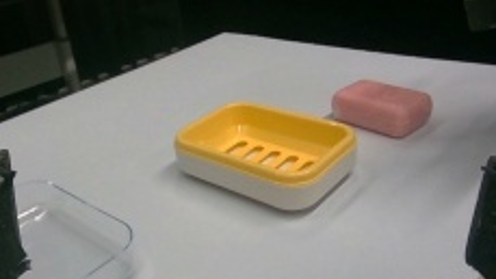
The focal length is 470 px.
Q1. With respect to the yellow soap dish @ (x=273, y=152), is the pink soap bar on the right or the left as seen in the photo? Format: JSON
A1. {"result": "right"}

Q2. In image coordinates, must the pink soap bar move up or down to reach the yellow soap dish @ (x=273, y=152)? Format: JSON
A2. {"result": "down"}

